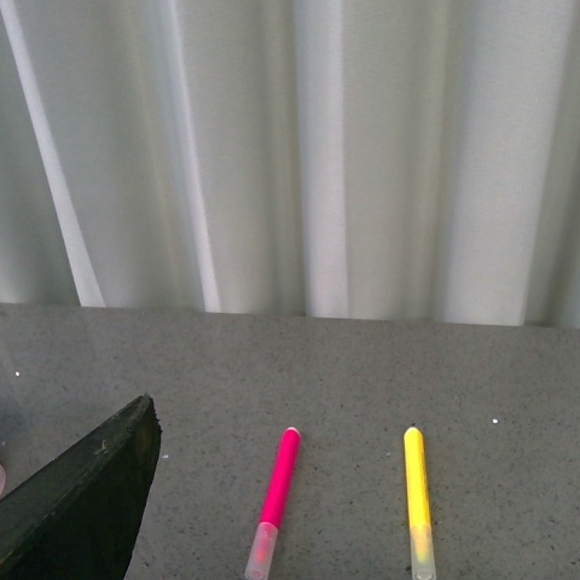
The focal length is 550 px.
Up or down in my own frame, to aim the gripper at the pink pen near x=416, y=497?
down
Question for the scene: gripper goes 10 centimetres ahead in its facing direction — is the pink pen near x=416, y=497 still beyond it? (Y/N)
Y
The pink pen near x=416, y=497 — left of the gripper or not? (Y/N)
N
